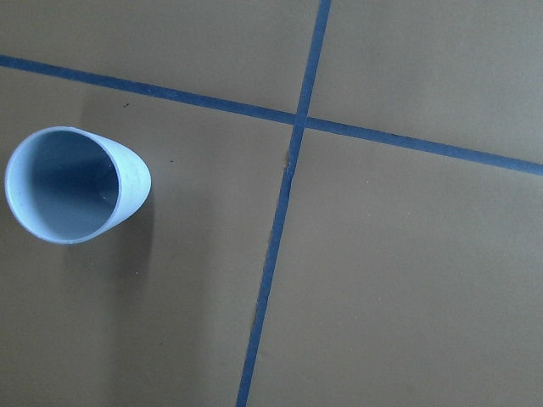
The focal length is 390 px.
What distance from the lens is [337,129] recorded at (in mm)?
362

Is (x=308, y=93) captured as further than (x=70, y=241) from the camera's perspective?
Yes

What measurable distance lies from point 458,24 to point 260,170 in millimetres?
223

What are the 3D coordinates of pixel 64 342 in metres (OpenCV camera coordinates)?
(-0.201, 0.135, 0.378)

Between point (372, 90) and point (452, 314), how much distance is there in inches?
8.90

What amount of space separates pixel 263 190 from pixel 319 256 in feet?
0.27

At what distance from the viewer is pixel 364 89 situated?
1.177 feet

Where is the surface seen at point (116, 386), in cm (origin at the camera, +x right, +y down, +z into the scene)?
(-15.2, 18.0, 38.2)

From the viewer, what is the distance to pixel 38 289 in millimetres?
374

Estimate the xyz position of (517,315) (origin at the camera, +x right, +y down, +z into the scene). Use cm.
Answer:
(23.7, 10.9, 37.7)

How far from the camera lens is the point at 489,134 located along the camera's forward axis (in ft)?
1.19

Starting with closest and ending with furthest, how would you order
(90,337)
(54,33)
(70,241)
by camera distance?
1. (70,241)
2. (54,33)
3. (90,337)

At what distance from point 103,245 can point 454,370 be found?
1.177 feet

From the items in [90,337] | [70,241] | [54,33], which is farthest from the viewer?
[90,337]

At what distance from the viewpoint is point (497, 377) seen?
38.2cm

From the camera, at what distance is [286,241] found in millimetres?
371

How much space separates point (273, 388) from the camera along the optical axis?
38.3 centimetres

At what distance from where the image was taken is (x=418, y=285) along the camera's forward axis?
375mm

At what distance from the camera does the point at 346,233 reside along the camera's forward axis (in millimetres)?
370

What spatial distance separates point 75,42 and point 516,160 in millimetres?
418

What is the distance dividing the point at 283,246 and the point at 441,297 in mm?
159

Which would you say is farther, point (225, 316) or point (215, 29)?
point (225, 316)
